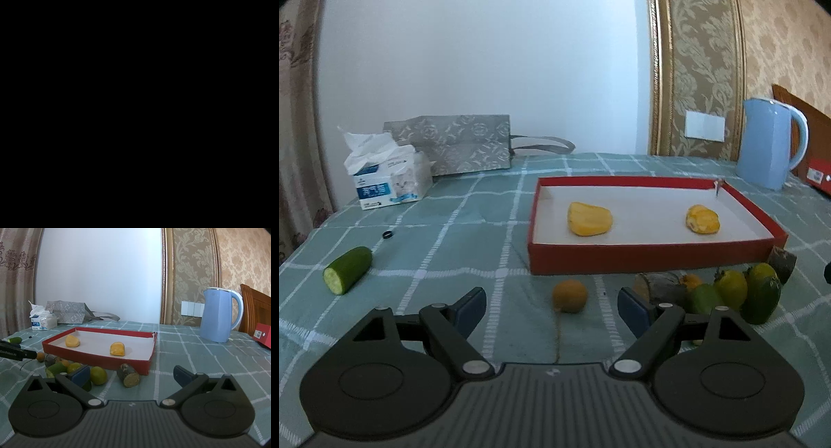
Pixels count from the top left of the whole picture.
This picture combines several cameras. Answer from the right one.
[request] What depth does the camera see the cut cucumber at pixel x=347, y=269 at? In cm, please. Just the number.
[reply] 20.2
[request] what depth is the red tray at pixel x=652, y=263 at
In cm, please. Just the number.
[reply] 23.1
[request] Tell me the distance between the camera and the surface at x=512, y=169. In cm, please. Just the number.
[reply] 53.5
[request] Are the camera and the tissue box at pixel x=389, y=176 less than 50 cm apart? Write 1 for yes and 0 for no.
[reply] 1
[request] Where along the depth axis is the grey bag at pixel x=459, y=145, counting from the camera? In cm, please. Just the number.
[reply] 50.0
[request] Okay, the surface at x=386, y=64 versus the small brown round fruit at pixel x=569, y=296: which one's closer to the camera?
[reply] small brown round fruit at pixel x=569, y=296
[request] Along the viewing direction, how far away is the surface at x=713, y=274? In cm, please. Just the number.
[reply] 22.8
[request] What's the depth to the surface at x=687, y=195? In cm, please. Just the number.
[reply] 38.9
